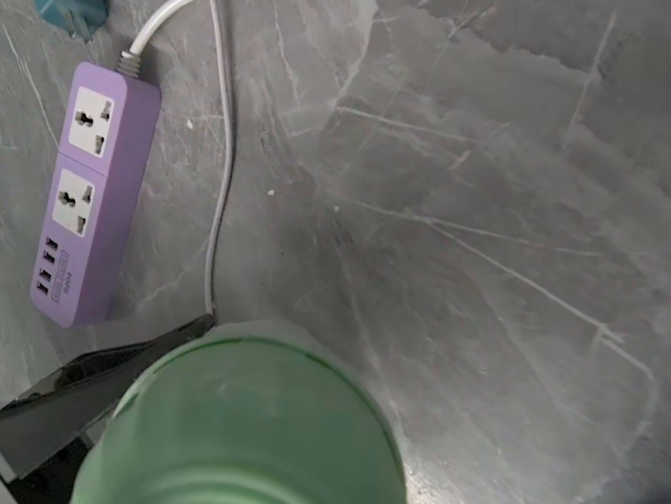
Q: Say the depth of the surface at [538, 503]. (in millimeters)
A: ~241 millimeters
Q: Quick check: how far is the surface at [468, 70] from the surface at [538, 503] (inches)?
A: ~7.1 inches
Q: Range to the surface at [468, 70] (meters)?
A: ~0.251 meters
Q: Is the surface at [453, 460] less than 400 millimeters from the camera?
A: yes
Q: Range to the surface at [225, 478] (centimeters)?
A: ~8.9 centimeters
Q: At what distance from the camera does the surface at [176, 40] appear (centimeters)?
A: ~30.7 centimeters
